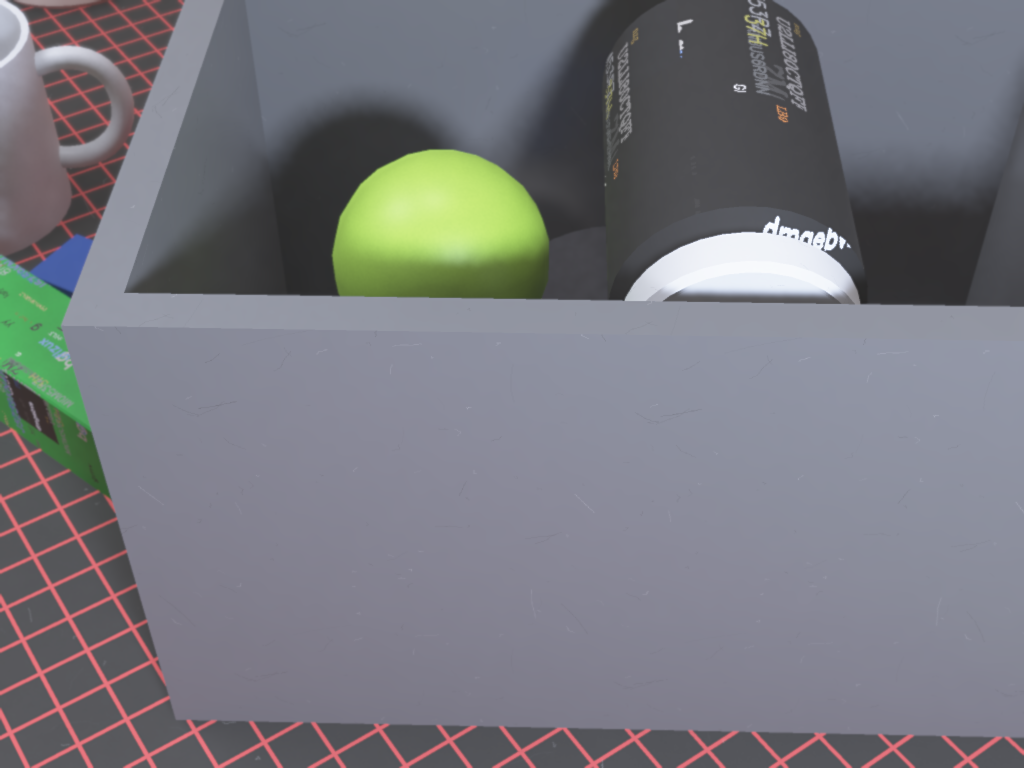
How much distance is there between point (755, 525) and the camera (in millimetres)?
390

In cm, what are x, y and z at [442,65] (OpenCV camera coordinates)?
(-2.5, -11.3, 50.7)

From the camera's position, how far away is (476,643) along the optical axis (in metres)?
0.430

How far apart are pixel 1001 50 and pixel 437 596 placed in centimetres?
27.4

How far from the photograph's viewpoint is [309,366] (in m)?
0.353

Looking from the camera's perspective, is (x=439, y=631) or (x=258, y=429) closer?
(x=258, y=429)

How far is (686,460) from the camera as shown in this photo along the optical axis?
1.223 feet

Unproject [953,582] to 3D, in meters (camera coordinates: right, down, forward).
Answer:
(0.125, 0.056, 0.405)

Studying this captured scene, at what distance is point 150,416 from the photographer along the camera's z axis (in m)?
0.366

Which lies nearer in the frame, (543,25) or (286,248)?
(543,25)

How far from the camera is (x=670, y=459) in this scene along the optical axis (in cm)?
37.3

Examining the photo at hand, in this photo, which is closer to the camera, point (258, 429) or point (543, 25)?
point (258, 429)

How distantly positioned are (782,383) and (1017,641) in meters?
0.133

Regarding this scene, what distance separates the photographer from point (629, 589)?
410 millimetres

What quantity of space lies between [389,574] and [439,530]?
0.025 m

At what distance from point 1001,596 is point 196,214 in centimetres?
26.0

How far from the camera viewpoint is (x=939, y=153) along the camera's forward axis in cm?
52.8
